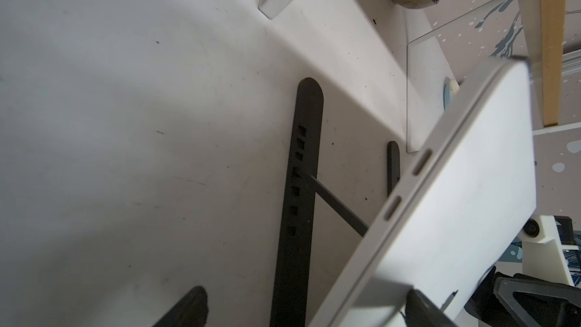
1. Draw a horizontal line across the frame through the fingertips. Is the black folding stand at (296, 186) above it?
Yes.
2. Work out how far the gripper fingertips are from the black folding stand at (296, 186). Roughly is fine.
9 centimetres.
